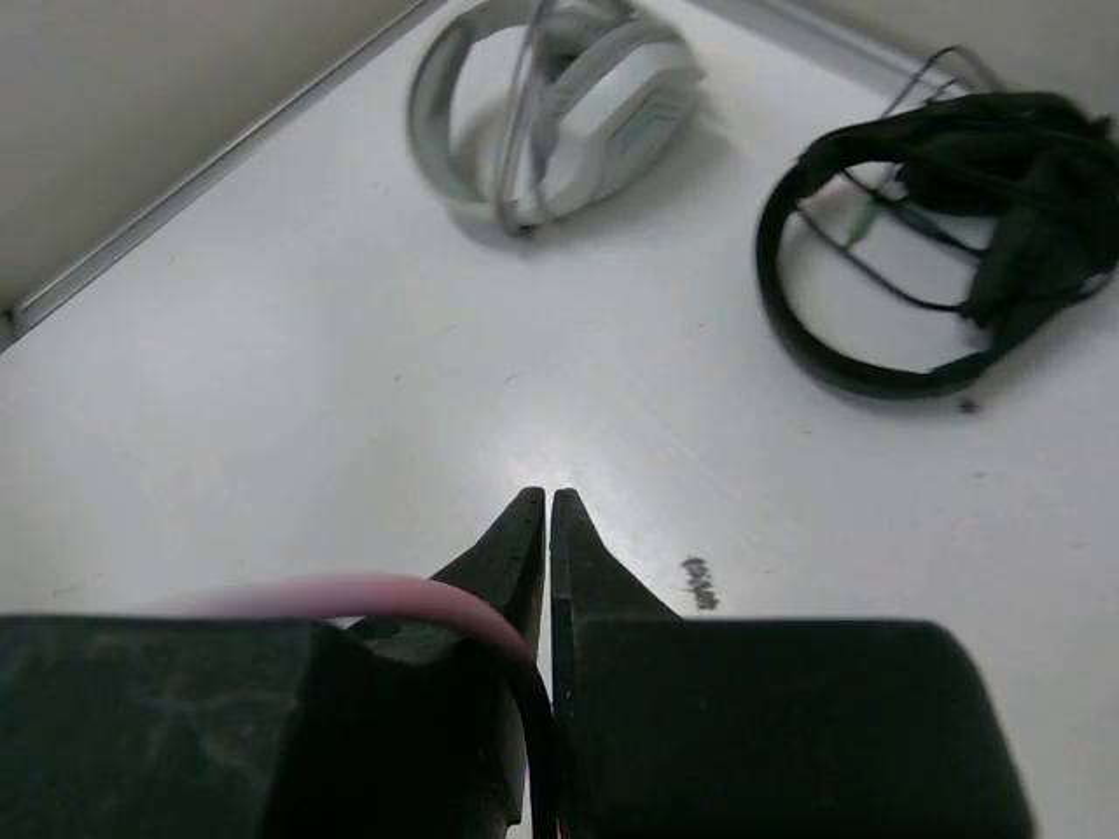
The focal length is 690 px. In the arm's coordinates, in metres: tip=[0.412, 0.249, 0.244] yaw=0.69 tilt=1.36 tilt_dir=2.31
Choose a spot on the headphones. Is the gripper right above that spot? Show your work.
Headphones: at (1020, 158)
Going straight down, the gripper lands at: (679, 654)
Error right in the image ≈ 0.194 m
Error up in the image ≈ 0.219 m
Image right, in the arm's axes = (cos(yaw), sin(yaw)) = (cos(0.69), sin(0.69)) = (0.771, 0.637)
Image up, in the arm's axes = (-sin(yaw), cos(yaw)) = (-0.637, 0.771)
Move = error right × image right + error up × image up = 0.194 × (0.771, 0.637) + 0.219 × (-0.637, 0.771) = (0.010, 0.292) m
Target = tip + move = (0.412, 0.249) + (0.010, 0.292) = (0.422, 0.541) m
Distance to move = √(0.010² + 0.292²) = 0.292 m
Lined up (within 0.02 m)? 0.292 ≥ 0.02, so no
